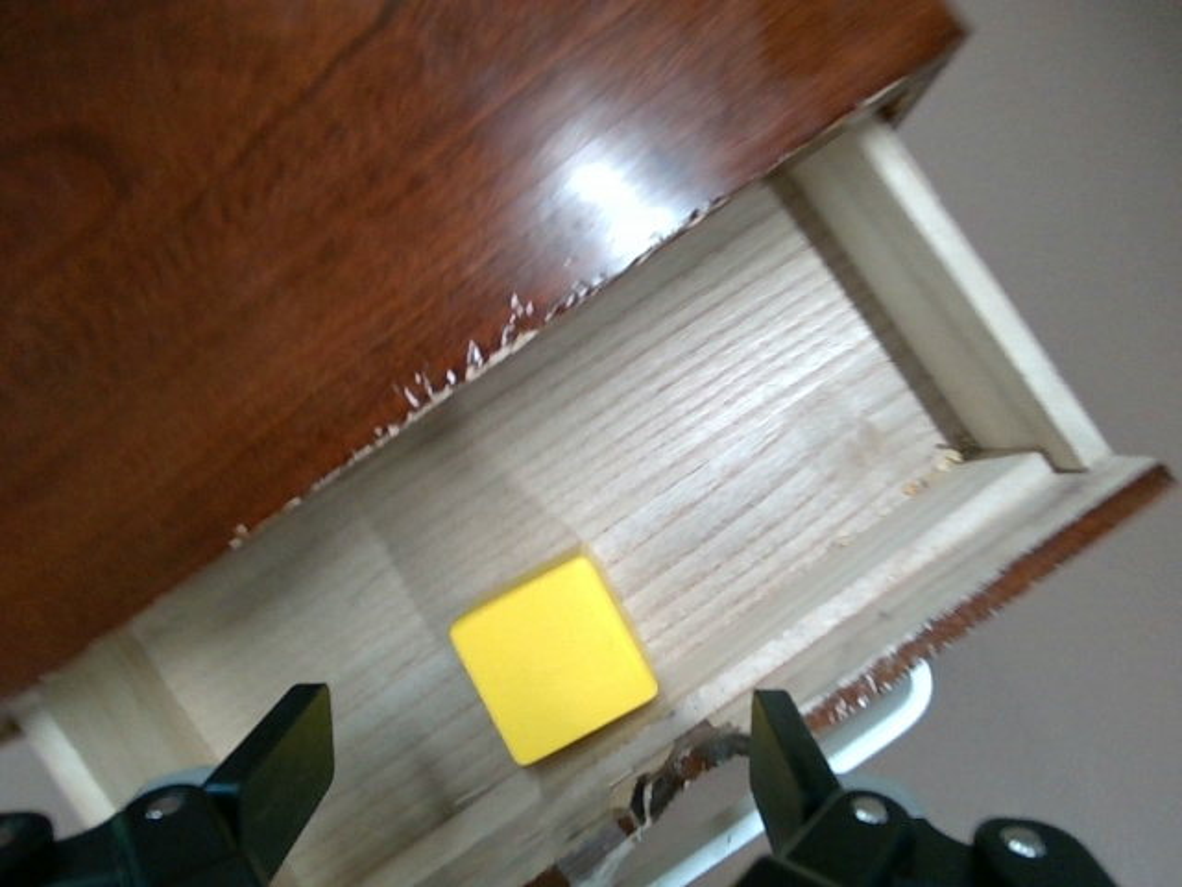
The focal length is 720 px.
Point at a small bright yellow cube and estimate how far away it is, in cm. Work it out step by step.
Location: (551, 656)
Edges: (514, 586), (591, 731)
Span in the image = √((591 − 514)² + (731 − 586)²) = 164 px
Physical span ≈ 5.0 cm
Distance from the camera = focal length × physical span / span in the image = 720 × 5.0 / 164 = 22.0 cm
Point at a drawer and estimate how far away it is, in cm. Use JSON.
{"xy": [809, 442], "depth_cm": 27.2}
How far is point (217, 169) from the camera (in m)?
0.189
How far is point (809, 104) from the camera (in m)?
0.187
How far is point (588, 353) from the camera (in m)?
0.272
